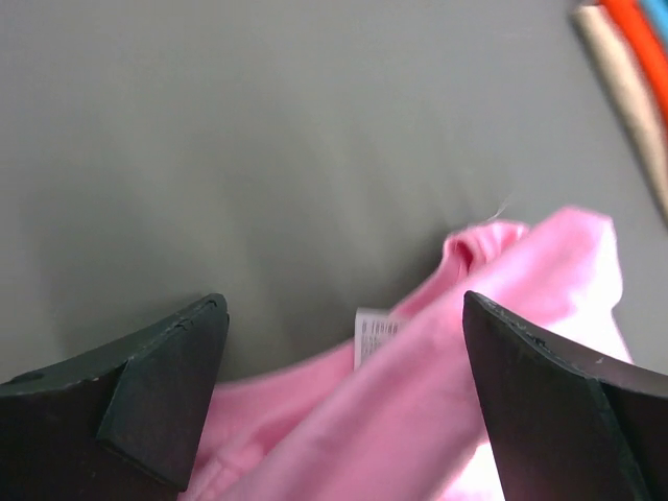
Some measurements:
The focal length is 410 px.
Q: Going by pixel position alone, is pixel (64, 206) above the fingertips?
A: Yes.
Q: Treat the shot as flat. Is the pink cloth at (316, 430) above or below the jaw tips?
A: The pink cloth at (316, 430) appears below the jaw tips in the shot.
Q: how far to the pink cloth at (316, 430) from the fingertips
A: 4.4 centimeters from the fingertips.
